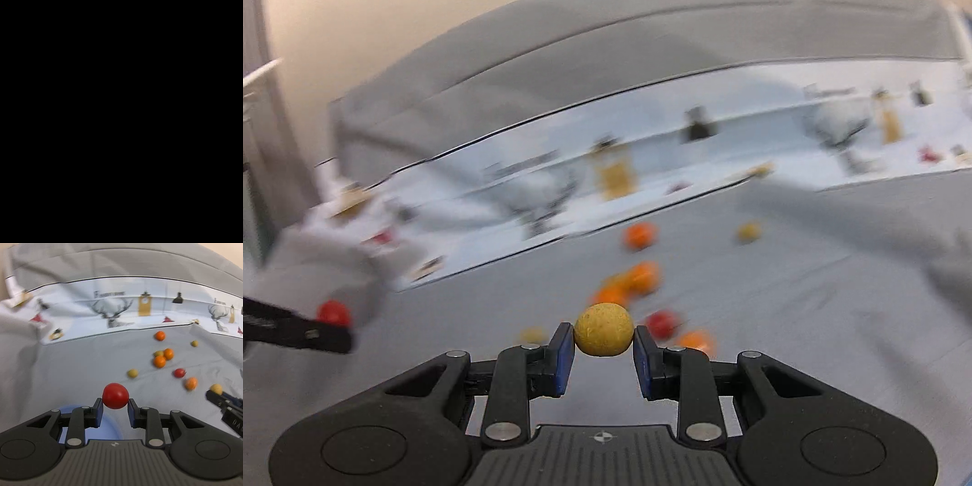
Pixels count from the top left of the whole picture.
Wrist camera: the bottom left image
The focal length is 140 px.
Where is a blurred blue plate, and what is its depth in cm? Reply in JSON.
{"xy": [109, 428], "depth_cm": 28.9}
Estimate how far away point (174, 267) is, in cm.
45.2
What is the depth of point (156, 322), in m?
0.568
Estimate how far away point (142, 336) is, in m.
0.514
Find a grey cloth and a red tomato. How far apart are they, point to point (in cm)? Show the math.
Grey cloth: at (82, 366), depth: about 41.7 cm
Red tomato: at (115, 395), depth: about 14.2 cm
Difference in the image plane: about 10.7 cm
Depth difference = 41.7 - 14.2 = 27.5 cm
Distance = sqrt(difference in the image plane^2 + depth difference^2) = sqrt(10.7^2 + 27.5^2) = 29.5 cm
